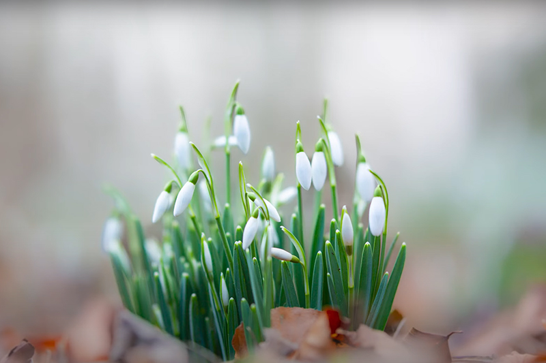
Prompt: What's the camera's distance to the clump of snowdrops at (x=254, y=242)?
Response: Roughly 22 cm.

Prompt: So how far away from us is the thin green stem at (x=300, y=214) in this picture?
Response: Roughly 24 cm.

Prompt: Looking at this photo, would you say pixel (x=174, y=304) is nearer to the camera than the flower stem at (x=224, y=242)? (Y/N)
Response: N.

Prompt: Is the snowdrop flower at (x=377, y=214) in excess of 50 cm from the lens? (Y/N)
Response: N.

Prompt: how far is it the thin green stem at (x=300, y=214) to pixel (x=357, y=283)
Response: Roughly 4 cm.

